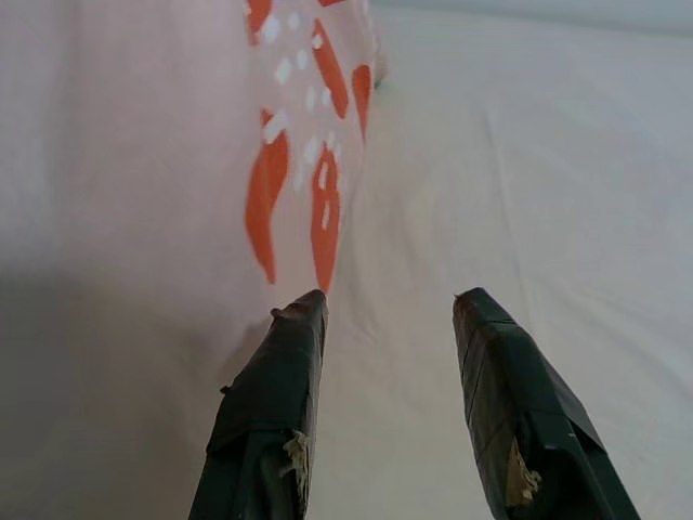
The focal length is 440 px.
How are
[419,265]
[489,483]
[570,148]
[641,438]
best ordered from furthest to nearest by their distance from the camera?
[570,148] > [419,265] > [641,438] > [489,483]

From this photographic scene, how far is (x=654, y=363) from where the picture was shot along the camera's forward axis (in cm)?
33.8

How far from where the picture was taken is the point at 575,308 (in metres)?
0.37

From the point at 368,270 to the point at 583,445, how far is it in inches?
13.00

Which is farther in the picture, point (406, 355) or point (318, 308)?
point (406, 355)

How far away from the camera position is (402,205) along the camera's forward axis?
0.44m

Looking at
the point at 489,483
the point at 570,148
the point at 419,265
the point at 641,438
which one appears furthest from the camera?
the point at 570,148

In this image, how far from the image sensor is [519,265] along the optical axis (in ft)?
1.29

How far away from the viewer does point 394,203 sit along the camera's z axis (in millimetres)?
446

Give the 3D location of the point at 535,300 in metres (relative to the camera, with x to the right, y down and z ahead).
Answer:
(0.158, 0.038, 0.372)

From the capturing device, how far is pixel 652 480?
0.949 feet

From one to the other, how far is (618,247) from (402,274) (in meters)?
0.20

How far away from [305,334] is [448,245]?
0.34 meters

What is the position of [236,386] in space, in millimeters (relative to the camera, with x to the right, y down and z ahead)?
(-18, 21, 72)

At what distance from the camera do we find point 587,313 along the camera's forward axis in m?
0.36

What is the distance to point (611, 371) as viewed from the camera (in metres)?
0.33

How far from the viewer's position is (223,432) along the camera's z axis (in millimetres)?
66

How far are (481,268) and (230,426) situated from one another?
356 millimetres

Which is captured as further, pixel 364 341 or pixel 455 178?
pixel 455 178

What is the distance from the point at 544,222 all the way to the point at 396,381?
0.22 meters

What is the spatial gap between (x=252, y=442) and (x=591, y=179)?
0.49 meters

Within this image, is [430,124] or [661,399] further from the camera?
[430,124]

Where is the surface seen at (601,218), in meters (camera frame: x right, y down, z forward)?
(0.247, -0.037, 0.429)
